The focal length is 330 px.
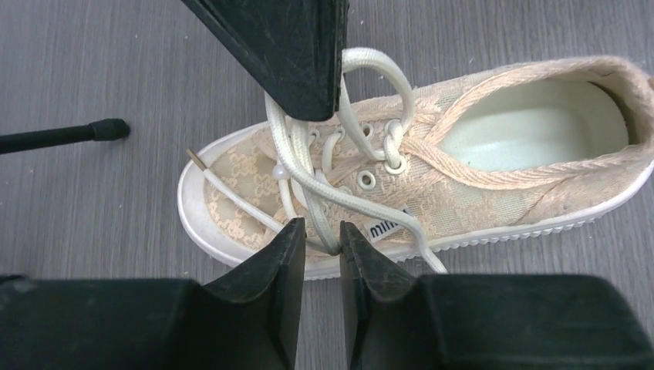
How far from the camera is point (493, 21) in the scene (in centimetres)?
20.6

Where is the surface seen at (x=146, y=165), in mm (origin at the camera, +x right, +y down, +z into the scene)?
(-152, -17, 278)

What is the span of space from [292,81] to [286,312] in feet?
0.197

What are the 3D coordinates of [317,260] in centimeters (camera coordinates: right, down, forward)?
(-0.5, 3.9, 17.5)

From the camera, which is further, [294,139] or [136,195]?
[136,195]

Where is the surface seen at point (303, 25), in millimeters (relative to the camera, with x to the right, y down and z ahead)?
(-6, -41, 84)

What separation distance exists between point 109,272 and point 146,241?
45mm

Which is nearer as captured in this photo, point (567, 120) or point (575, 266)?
point (567, 120)

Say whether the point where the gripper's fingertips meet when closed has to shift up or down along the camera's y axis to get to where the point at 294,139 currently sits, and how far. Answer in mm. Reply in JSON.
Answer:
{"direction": "up", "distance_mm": 33}

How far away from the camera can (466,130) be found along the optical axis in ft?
0.539

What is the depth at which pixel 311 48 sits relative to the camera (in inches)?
3.40

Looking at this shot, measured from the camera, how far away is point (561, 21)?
0.635 ft

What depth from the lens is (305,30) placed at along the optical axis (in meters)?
0.084

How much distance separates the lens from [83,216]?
0.959 feet

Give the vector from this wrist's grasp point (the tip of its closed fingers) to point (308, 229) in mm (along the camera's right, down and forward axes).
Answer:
(-6, 4, 23)

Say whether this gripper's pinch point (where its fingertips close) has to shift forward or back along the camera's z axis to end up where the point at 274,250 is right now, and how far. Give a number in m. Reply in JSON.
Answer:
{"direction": "back", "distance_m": 0.044}

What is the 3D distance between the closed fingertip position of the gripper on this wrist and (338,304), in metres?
0.086

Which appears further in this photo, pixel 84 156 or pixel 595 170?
pixel 84 156

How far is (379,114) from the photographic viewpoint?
0.155 metres

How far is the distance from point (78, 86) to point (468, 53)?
34.6cm

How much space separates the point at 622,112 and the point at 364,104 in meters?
0.109

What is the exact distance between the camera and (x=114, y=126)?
0.899 feet

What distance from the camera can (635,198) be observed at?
171 mm

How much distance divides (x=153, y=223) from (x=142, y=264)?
0.034 m

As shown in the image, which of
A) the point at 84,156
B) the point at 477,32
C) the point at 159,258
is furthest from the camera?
the point at 84,156

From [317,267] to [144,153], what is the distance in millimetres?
195

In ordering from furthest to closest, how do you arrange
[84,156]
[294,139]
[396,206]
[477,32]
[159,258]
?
1. [84,156]
2. [159,258]
3. [477,32]
4. [396,206]
5. [294,139]
